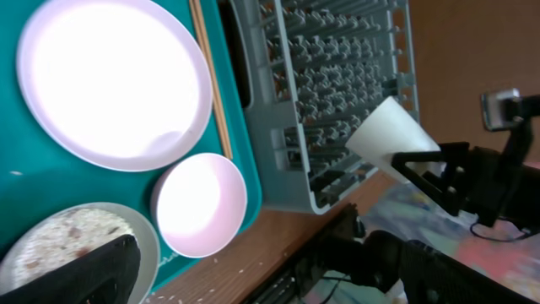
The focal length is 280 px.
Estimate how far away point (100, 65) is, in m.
0.276
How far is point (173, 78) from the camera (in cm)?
33.2
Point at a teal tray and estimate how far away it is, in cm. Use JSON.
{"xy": [61, 182], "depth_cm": 25.3}
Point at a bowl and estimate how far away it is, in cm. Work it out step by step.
Position in the image: (199, 197)
Edge pixels: (158, 226), (244, 184)
Apparent size = sqrt((244 - 158)^2 + (226 - 184)^2) = 96 px
Physical size: about 11.3 cm
Depth = focal length * physical size / apparent size = 280 * 11.3 / 96 = 33.0 cm
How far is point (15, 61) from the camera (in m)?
0.232
